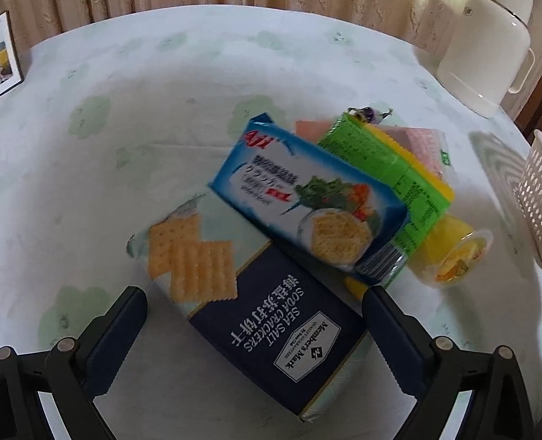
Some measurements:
Which is further into the scene, the spot at pixel (x=385, y=97) or the spot at pixel (x=247, y=94)?
A. the spot at pixel (x=247, y=94)
B. the spot at pixel (x=385, y=97)

B. the spot at pixel (x=385, y=97)

Need the camera-distance difference: the spot at pixel (x=470, y=207) minus the spot at pixel (x=98, y=173).
A. 0.3 inches
B. 0.5 inches
C. 1.0 inches

C. 1.0 inches

Which lies at the greater depth: the spot at pixel (x=203, y=196) or the spot at pixel (x=297, y=406)?
A. the spot at pixel (x=203, y=196)
B. the spot at pixel (x=297, y=406)

A. the spot at pixel (x=203, y=196)

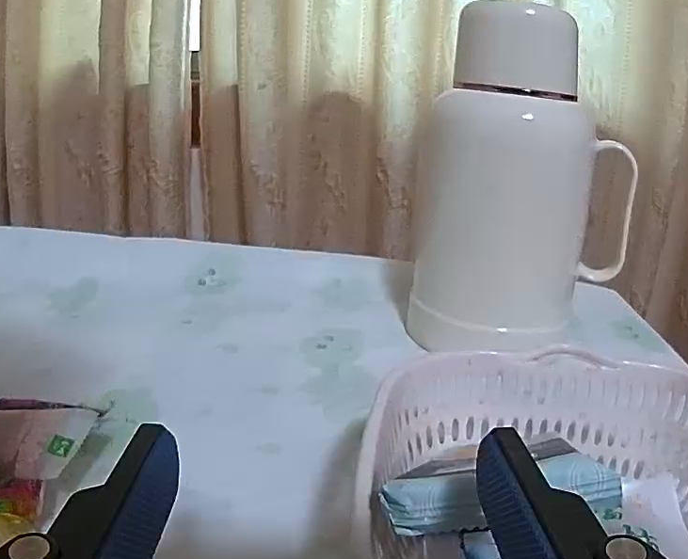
Which is further into the scene, the spot at pixel (x=33, y=82) or the spot at pixel (x=544, y=103)?
A. the spot at pixel (x=33, y=82)
B. the spot at pixel (x=544, y=103)

A. the spot at pixel (x=33, y=82)

Need the camera-distance difference: the spot at pixel (x=188, y=349) minus the spot at pixel (x=526, y=539).
A. 11.8 inches
B. 6.1 inches

A. 11.8 inches

Which lies at the greater depth: the spot at pixel (x=169, y=162) or the spot at pixel (x=333, y=309)?
A. the spot at pixel (x=169, y=162)
B. the spot at pixel (x=333, y=309)

A. the spot at pixel (x=169, y=162)

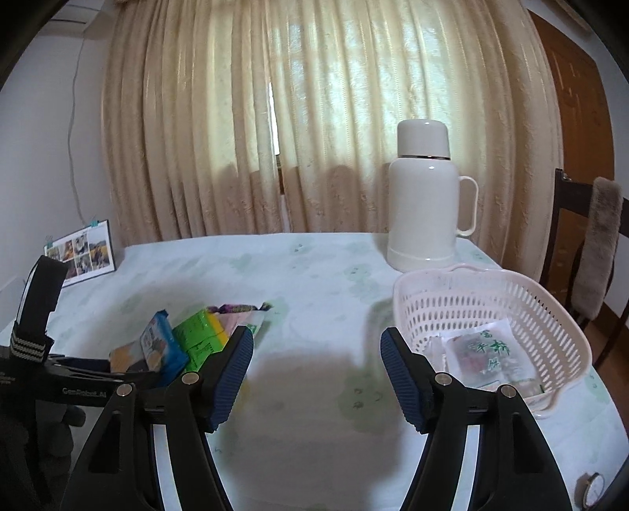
Which is further into the scene, the spot at pixel (x=149, y=126) or the spot at pixel (x=472, y=390)?
A. the spot at pixel (x=149, y=126)
B. the spot at pixel (x=472, y=390)

A. the spot at pixel (x=149, y=126)

Need the camera-distance difference: the spot at pixel (x=326, y=324) minus the spot at pixel (x=258, y=366).
A. 2.2 inches
B. 0.6 inches
C. 1.4 inches
D. 0.9 inches

A. 2.2 inches

Which lies at the greater depth: the spot at pixel (x=368, y=124) or the spot at pixel (x=305, y=323)?
A. the spot at pixel (x=305, y=323)
B. the spot at pixel (x=368, y=124)

B. the spot at pixel (x=368, y=124)

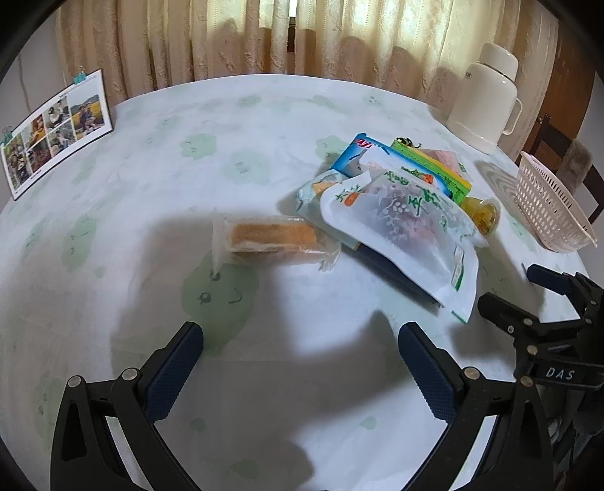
Which is further into the scene, the spot at pixel (x=278, y=140) or the spot at pixel (x=428, y=127)?
A. the spot at pixel (x=278, y=140)
B. the spot at pixel (x=428, y=127)

B. the spot at pixel (x=428, y=127)

Need the camera-distance difference: the spot at pixel (x=498, y=291) minus the spot at pixel (x=410, y=328).
A. 1.6 inches
B. 1.0 inches

A. 1.6 inches

Which lies at the greater depth: the spot at pixel (x=333, y=113) or the spot at pixel (x=415, y=151)?
A. the spot at pixel (x=333, y=113)
B. the spot at pixel (x=415, y=151)

A. the spot at pixel (x=333, y=113)

